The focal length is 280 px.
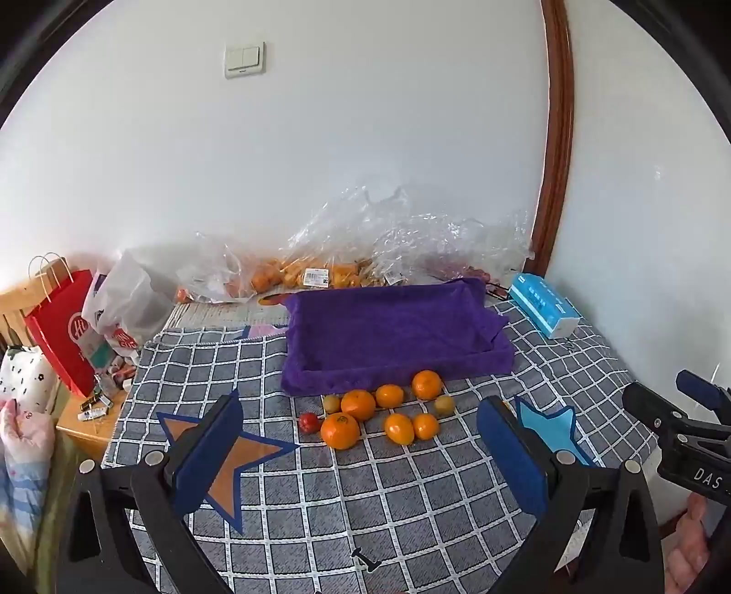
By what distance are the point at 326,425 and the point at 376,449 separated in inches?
2.55

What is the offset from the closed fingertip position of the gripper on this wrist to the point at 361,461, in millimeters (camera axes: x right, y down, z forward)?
(0, 124, 153)

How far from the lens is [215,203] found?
0.540m

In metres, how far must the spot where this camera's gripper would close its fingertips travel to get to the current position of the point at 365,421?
0.223

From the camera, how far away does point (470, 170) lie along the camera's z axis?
23.15 inches

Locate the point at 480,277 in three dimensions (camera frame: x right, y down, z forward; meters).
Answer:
(0.274, -0.092, 0.598)

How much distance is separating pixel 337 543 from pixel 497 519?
169 millimetres

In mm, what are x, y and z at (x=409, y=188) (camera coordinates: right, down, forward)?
(113, -302, 598)

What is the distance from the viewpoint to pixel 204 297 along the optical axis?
0.490 metres

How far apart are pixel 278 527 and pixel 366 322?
0.354m

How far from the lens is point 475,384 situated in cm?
38.2

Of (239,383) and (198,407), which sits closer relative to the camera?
(198,407)

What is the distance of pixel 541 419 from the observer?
31.9cm

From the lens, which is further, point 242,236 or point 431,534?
point 242,236

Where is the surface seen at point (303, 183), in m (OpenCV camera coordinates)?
(-0.126, -0.293, 0.557)

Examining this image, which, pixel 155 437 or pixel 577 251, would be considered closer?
pixel 155 437

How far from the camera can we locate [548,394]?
350 mm

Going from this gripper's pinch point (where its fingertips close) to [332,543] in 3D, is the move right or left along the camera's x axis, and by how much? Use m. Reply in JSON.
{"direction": "left", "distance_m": 0.027}

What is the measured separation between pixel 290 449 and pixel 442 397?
0.198 m

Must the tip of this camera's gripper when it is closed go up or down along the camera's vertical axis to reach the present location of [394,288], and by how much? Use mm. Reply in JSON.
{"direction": "up", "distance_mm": 92}

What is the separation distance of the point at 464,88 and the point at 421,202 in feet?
1.062

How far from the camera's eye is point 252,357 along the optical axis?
1.345 ft

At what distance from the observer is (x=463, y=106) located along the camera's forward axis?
0.492 metres

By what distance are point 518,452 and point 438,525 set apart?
8.81 inches

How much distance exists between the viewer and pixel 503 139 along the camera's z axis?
0.544 metres

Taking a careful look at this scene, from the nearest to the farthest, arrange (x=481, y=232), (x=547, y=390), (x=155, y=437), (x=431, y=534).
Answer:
(x=431, y=534), (x=155, y=437), (x=547, y=390), (x=481, y=232)

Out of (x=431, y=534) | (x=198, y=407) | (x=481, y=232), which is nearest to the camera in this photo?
(x=431, y=534)
